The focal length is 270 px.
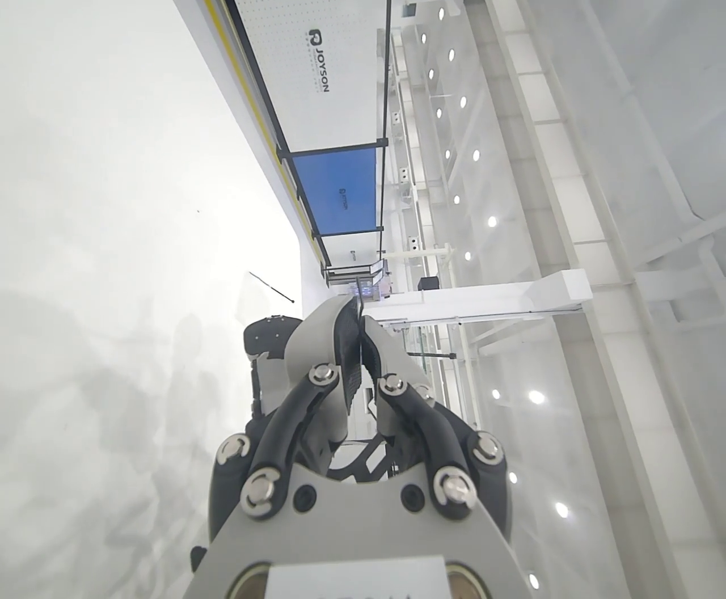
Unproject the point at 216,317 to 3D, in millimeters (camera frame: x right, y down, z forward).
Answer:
(-182, 2, 322)

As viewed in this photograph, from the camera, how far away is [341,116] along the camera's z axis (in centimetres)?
203.0

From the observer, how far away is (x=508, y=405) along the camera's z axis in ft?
15.226

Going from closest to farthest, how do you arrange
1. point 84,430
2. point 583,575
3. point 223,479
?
point 223,479 < point 84,430 < point 583,575

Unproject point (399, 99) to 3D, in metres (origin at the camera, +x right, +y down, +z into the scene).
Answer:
(0.834, -4.674, 5.466)

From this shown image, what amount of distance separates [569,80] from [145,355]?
5.215m

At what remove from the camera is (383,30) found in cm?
159.5

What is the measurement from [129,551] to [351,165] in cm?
277.4

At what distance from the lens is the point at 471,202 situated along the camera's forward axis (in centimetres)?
492.4

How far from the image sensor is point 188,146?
0.287m

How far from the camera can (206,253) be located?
308 millimetres

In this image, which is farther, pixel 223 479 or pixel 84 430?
pixel 84 430

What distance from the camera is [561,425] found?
3552 mm

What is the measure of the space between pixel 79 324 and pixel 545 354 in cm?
475.4

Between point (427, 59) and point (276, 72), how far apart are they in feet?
18.912

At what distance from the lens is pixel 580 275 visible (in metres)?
3.007

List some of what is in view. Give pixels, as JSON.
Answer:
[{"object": "thin black zip tie", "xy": [360, 341]}, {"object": "spare tie", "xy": [270, 287]}]

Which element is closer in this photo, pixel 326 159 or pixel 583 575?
pixel 326 159
